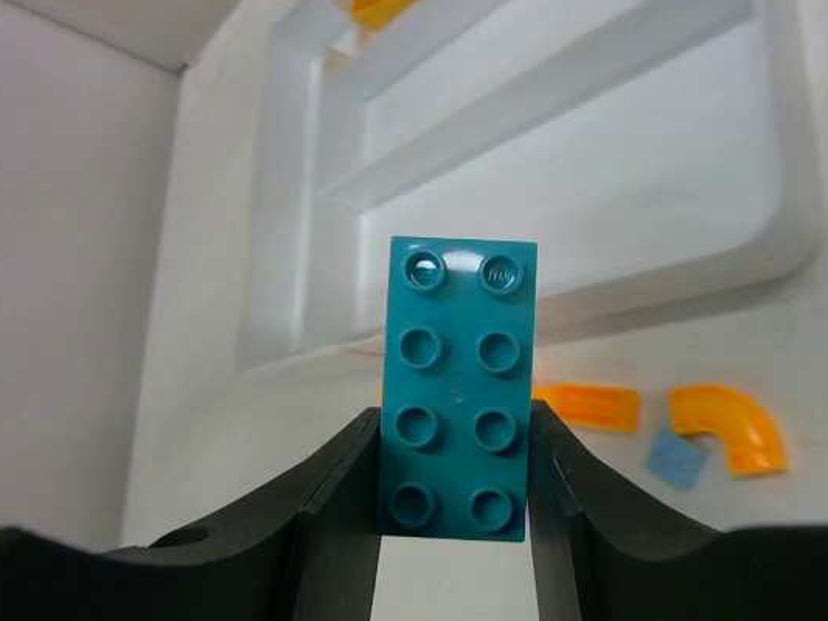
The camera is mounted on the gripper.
[INFO] the teal lego at <460, 315> width estimate: 0.030 metres.
[INFO] direct distance the teal lego at <460, 315>–the white tray at <608, 114>: 0.170 metres.
[INFO] sensor-to-white tray at <608, 114> distance: 0.259 metres.
[INFO] the teal lego at <460, 315> max extent: 0.062 metres.
